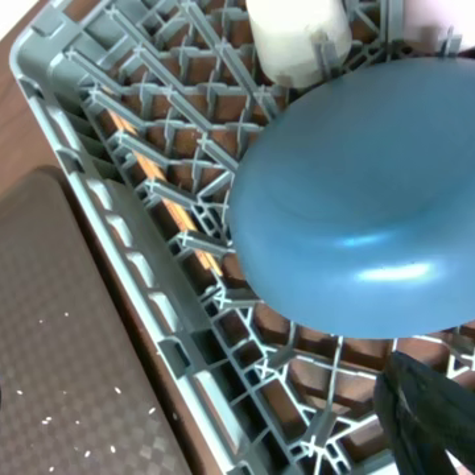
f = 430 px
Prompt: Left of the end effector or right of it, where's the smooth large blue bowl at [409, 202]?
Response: Right.

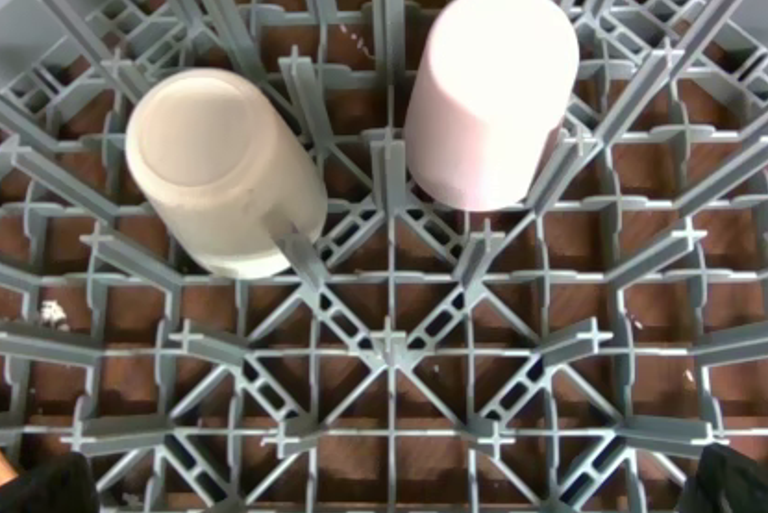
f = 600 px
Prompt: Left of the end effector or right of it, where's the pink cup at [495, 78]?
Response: Right.

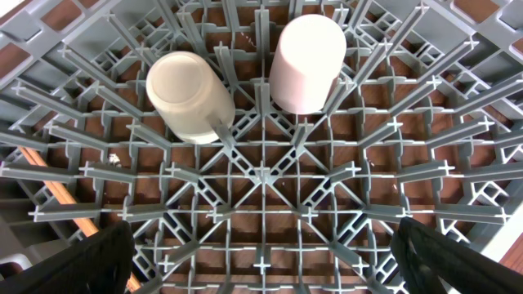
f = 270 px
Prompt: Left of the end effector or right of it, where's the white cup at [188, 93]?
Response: Left.

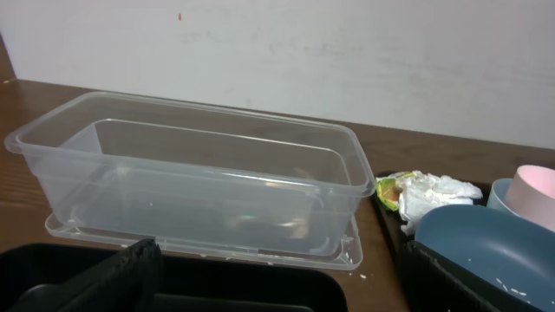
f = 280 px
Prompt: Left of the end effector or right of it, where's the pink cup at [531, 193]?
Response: Right.

